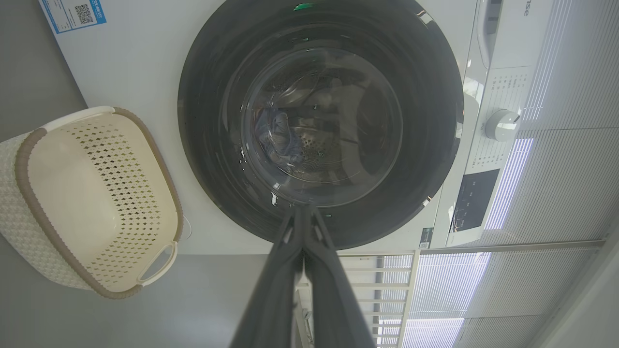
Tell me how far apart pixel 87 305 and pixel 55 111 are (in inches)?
14.55

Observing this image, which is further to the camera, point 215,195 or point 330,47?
point 215,195

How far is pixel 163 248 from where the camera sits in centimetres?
48.6

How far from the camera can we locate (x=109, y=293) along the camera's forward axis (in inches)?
13.35

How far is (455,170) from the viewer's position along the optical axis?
1.496 feet

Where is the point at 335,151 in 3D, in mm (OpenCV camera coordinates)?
(48, -70, 475)

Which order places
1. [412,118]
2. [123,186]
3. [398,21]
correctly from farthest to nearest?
[123,186] → [412,118] → [398,21]

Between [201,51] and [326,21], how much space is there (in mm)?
192

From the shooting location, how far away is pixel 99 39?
1.220ft

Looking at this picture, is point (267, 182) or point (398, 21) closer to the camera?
point (398, 21)

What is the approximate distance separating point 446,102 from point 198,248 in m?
0.637

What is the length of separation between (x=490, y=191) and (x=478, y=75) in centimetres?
24.4

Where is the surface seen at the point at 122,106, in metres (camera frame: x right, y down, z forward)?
(-0.358, -0.152, 0.428)

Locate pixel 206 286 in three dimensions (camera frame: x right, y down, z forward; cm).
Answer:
(-39.3, 37.9, 86.8)

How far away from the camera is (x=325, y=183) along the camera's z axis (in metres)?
0.502

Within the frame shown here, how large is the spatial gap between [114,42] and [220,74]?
197mm

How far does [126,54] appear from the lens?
0.382 meters

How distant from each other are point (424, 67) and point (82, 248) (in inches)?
27.08

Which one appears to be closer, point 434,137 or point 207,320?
point 434,137

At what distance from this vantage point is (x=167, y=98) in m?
0.416

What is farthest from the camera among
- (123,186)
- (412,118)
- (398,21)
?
(123,186)

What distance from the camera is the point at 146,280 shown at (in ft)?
1.337

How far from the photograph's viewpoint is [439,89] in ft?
1.168
